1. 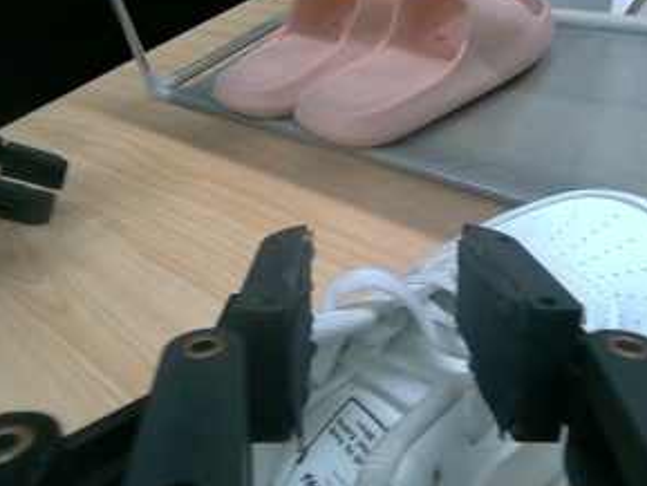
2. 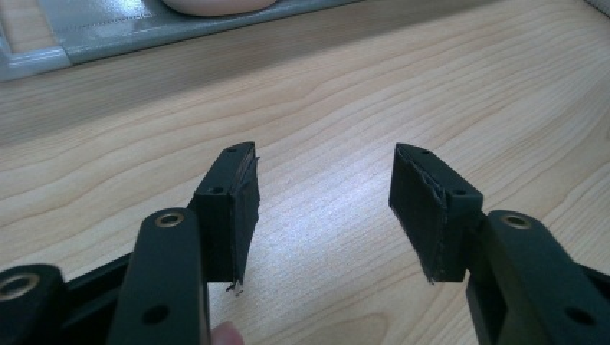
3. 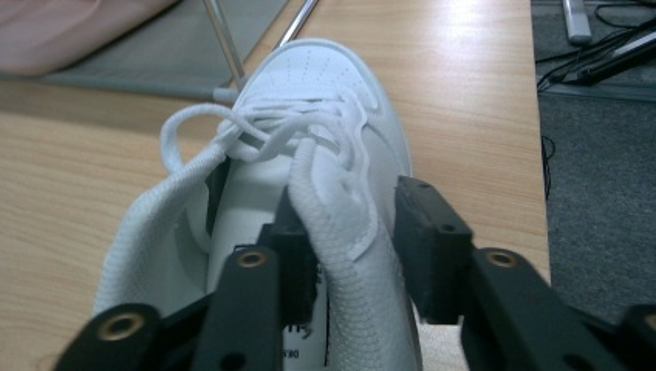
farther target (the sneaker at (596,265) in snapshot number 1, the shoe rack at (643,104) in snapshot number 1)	the shoe rack
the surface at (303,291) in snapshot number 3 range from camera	0.078m
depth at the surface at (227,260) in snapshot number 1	0.299m
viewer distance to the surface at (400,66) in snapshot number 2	0.225m
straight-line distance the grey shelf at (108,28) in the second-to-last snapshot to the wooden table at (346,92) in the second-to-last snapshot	0.153m
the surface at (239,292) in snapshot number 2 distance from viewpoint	0.126m
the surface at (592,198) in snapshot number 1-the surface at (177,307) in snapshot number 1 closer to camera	the surface at (592,198) in snapshot number 1
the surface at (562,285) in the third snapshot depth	0.818m
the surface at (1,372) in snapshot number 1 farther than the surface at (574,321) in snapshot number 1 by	0.199m
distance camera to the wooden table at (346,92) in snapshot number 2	0.201m
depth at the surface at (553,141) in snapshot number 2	0.208m
